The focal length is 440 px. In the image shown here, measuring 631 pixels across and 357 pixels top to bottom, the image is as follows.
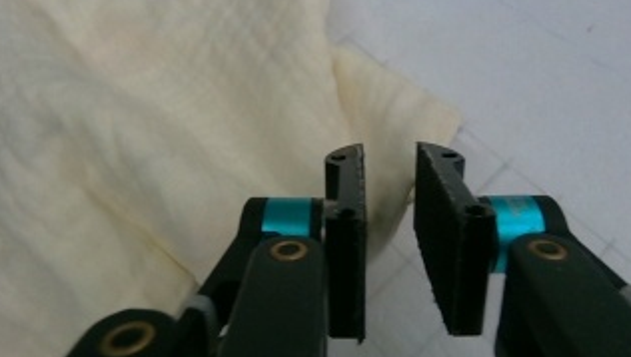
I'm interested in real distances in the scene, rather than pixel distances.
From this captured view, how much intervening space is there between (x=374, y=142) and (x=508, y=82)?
0.058 m

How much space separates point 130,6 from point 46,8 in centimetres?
3.5

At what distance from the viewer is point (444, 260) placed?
0.081 metres

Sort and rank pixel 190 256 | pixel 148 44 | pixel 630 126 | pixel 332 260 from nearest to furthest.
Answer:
pixel 332 260 < pixel 190 256 < pixel 630 126 < pixel 148 44

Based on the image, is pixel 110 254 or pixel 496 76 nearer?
pixel 110 254

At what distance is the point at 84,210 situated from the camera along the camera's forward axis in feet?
0.440

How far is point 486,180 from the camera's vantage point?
13.9cm

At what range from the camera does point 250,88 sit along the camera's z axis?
159 millimetres

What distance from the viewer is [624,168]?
0.135 metres

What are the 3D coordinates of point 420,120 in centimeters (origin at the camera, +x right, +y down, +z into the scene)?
(3.5, -1.9, 14.2)

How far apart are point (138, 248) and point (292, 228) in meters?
0.067

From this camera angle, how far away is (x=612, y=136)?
0.461 feet

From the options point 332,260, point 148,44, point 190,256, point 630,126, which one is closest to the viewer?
point 332,260

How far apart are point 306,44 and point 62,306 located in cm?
11.5

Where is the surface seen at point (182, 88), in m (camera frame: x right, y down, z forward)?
(-0.050, -0.034, 0.166)

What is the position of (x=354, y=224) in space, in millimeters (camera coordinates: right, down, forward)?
(7, 8, 74)

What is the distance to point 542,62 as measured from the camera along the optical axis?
15.6 centimetres

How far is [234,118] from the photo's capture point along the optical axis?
15.6 cm

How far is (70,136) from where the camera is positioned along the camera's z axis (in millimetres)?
143

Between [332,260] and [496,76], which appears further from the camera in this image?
[496,76]

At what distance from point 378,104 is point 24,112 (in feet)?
0.390

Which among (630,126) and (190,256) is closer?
(190,256)

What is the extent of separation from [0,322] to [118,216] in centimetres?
4.7
